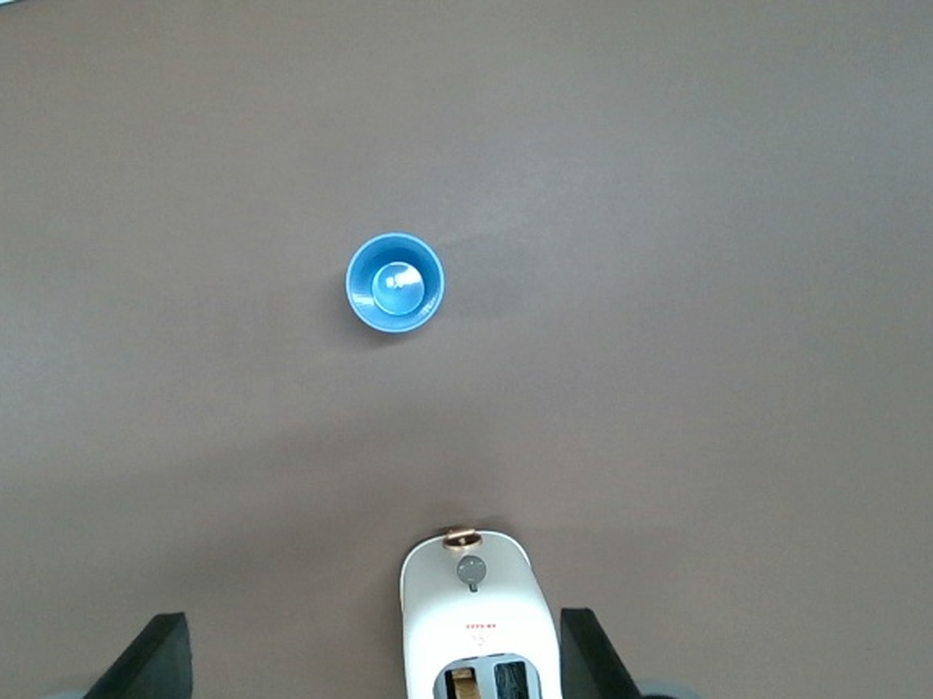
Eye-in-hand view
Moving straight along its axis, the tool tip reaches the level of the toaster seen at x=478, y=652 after 12.6 inches.
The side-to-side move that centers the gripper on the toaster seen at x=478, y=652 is 2.5 inches to the right.
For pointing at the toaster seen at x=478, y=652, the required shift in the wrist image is down.
